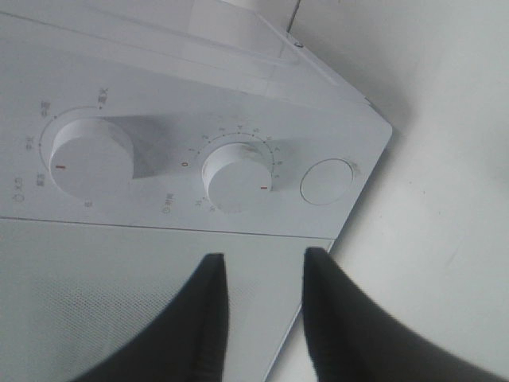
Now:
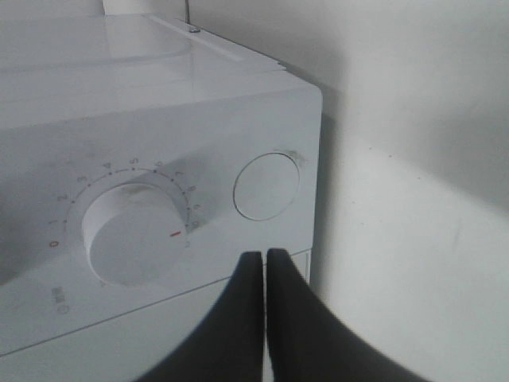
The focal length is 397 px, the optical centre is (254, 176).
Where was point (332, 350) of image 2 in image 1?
on the gripper
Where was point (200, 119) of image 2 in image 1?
[308, 119]
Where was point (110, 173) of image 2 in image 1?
[238, 133]
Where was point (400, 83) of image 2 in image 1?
[450, 146]
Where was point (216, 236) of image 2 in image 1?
[279, 202]
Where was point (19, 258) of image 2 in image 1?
[161, 164]
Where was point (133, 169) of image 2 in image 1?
[252, 135]
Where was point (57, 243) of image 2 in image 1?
[187, 164]
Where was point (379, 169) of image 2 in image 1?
[411, 199]
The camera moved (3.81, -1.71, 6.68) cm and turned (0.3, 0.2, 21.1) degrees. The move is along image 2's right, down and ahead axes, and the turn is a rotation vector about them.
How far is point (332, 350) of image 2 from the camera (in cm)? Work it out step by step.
In image 1: it moves with the camera, so can't triangulate
Depth by eye ~ 6.8 cm
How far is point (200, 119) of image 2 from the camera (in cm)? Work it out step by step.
In image 1: (308, 119)
Lens distortion: small
Corrected for the turn = (308, 119) rotated by (-0.3, -0.2, -21.1) degrees = (283, 106)
Parallax in x = 283 - 200 = 83 px
Pixels from centre = 283 - 254 = 29 px
Depth = (focal length * move right - pixels from centre * move ahead) / parallax = (397 * 3.81 - 29 * 6.68) / 83 = (1512.57 - 193.72) / 83 = 1318.85 / 83 = 15.9 cm
